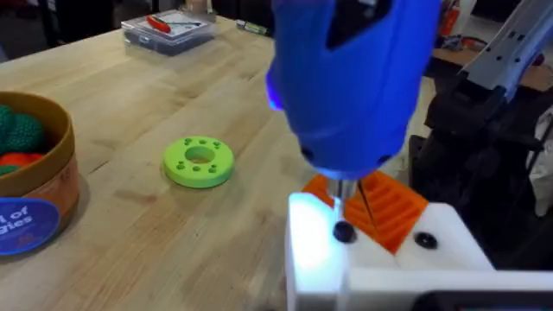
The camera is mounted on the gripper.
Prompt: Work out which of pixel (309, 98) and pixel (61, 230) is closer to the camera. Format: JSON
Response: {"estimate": "pixel (309, 98)"}

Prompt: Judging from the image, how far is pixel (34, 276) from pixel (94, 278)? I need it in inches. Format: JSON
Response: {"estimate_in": 1.9}

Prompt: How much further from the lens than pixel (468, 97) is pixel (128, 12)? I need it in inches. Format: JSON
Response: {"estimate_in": 74.2}

